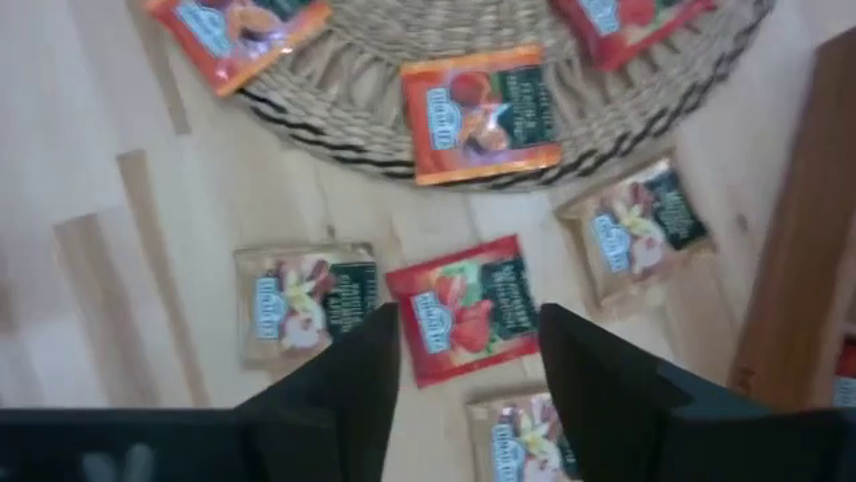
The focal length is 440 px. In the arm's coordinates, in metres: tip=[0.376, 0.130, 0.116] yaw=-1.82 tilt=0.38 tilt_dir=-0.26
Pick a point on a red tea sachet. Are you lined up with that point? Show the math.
Red tea sachet: pixel (460, 311)
Where the gripper would land: (447, 281)
Error right in the picture ≈ 0.007 m
Error up in the picture ≈ -0.016 m
Picture right, in the arm's axes = (cos(yaw), sin(yaw)) = (cos(-1.82), sin(-1.82)) = (-0.247, -0.969)
Picture up, in the arm's axes = (-sin(yaw), cos(yaw)) = (0.969, -0.247)
Move = error right * picture right + error up * picture up = 0.007 * (-0.247, -0.969) + (-0.016) * (0.969, -0.247) = (-0.017, -0.003) m
Target = tip + move = (0.376, 0.130) + (-0.017, -0.003) = (0.359, 0.127) m
Distance to move = sqrt((-0.017)^2 + (-0.003)^2) = 0.017 m
Lined up (within 0.02 m)? 0.017 < 0.02, so yes
